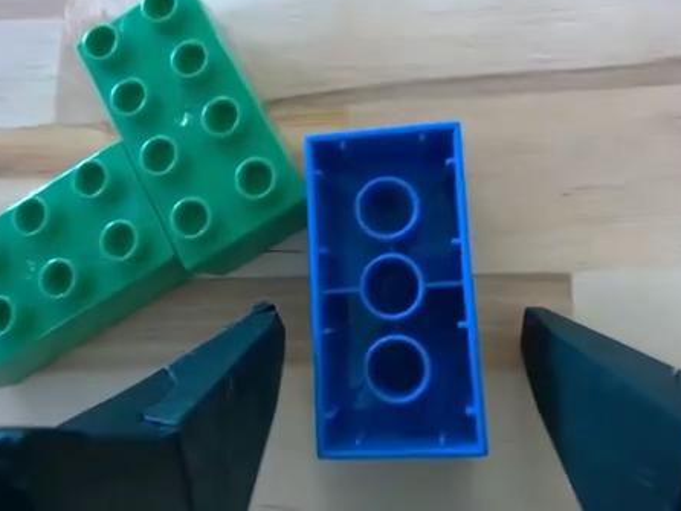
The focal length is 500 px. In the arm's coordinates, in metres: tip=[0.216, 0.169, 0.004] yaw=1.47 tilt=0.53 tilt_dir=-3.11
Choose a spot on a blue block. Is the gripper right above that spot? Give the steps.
Blue block: at (394, 289)
Where the gripper would land: (405, 327)
Offset right in the picture: about -0.003 m
Offset up in the picture: about 0.008 m
Picture right, in the arm's axes = (cos(yaw), sin(yaw)) = (cos(1.47), sin(1.47)) = (0.101, 0.995)
Picture up, in the arm's axes = (-sin(yaw), cos(yaw)) = (-0.995, 0.101)
Move = offset right * picture right + offset up * picture up = -0.003 * (0.101, 0.995) + 0.008 * (-0.995, 0.101) = (-0.008, -0.002) m
Goal = tip + move = (0.216, 0.169) + (-0.008, -0.002) = (0.208, 0.167) m
Distance to move = sqrt((-0.008)^2 + (-0.002)^2) = 0.008 m
Lined up (within 0.02 m)? 0.008 < 0.02, so yes
